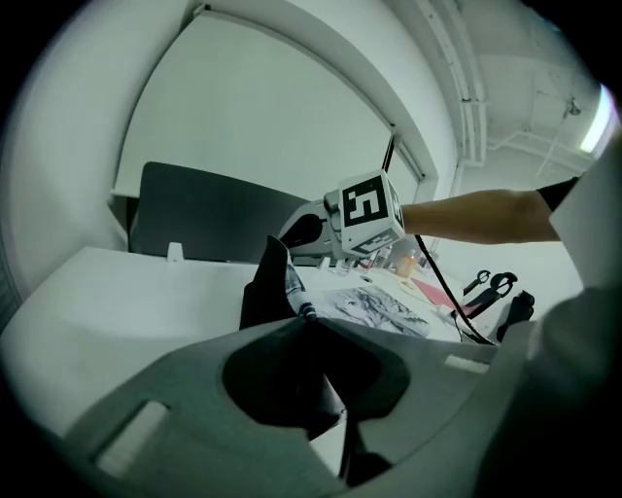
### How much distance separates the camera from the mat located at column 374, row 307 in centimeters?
It's roughly 44.5 centimetres from the lens.

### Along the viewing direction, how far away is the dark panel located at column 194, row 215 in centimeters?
Looks like 31.7 centimetres.

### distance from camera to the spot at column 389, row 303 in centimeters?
The depth is 49.7 centimetres.

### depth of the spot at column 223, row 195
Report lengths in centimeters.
Close to 33.6 centimetres.

